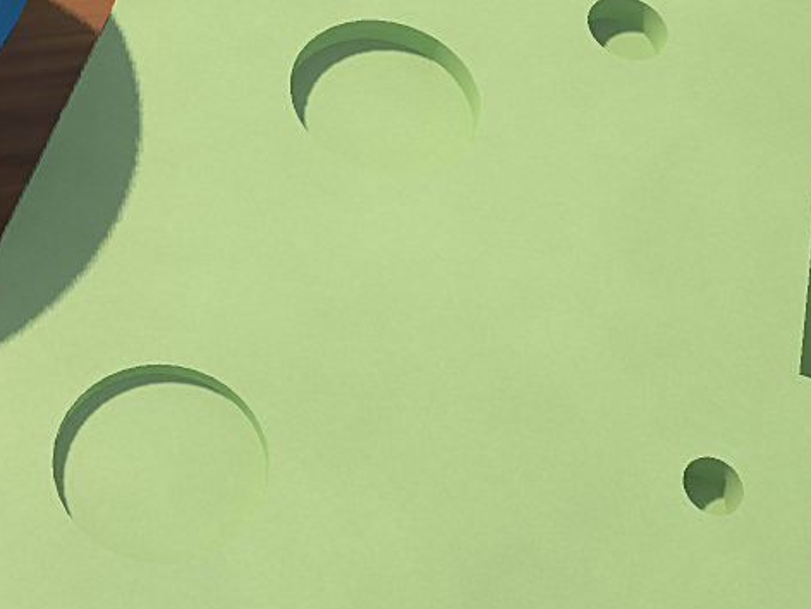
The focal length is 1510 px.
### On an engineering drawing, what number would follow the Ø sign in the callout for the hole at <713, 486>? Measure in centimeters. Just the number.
1

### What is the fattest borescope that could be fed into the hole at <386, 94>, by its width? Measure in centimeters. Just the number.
4

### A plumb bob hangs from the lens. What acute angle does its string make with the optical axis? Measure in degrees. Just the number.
33

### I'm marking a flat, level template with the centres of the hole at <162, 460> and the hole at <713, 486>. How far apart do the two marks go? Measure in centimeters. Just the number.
9

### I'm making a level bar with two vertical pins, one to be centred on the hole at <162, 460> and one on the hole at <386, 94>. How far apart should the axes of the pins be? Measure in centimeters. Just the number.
8

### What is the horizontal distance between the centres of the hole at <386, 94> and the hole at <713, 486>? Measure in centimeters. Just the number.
9

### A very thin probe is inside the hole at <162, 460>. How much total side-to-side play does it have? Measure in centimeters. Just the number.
3

